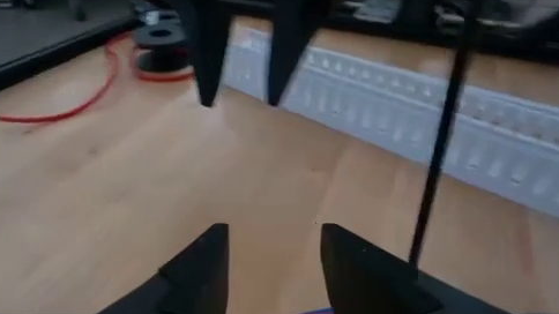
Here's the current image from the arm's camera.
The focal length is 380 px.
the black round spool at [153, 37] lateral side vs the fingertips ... left
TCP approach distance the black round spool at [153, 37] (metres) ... 0.35
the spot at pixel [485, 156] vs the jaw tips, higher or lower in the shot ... higher
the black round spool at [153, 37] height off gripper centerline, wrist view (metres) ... up 0.06
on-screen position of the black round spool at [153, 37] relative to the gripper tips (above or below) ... above
